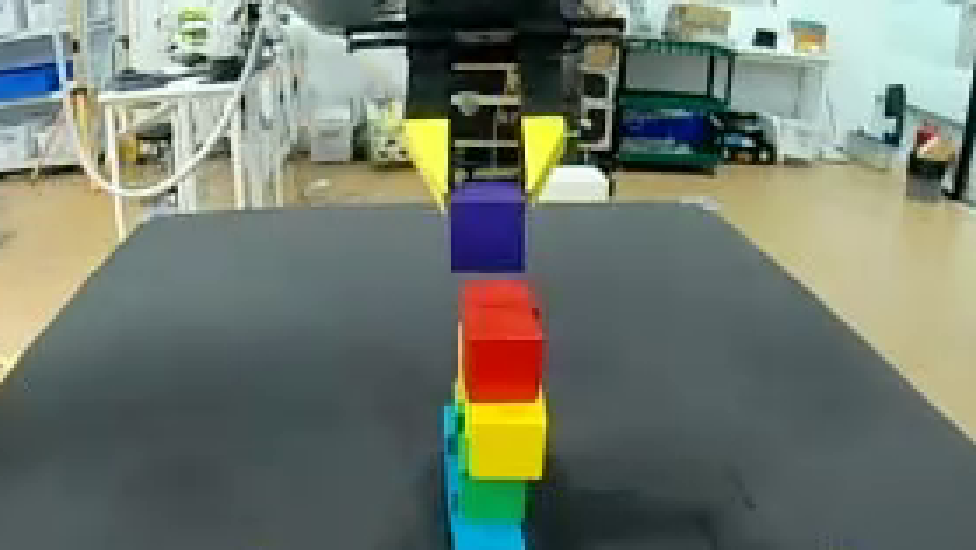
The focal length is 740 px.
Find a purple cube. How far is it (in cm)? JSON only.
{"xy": [491, 204], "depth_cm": 29.1}
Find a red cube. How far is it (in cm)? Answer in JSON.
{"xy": [498, 303], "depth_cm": 32.2}
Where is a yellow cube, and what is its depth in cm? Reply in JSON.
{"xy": [505, 432], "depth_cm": 29.4}
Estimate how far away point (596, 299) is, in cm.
63.1
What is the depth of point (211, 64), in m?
2.092
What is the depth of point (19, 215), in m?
3.013
